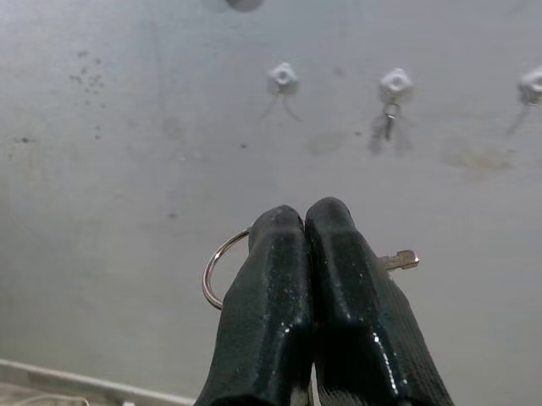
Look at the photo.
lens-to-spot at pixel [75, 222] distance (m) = 0.889
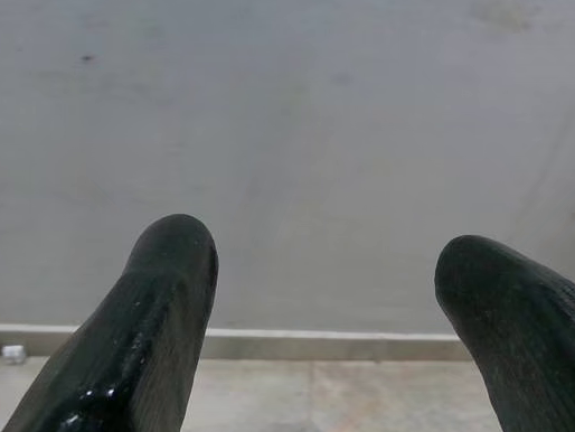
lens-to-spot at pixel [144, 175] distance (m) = 0.827
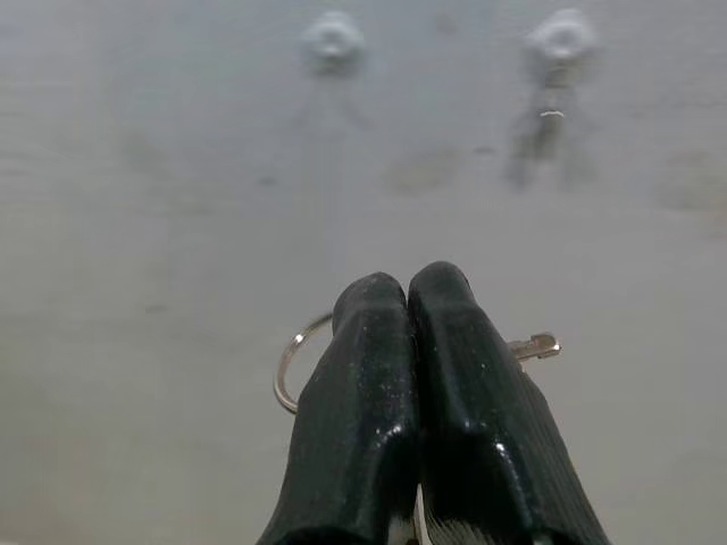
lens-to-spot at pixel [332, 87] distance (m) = 0.505
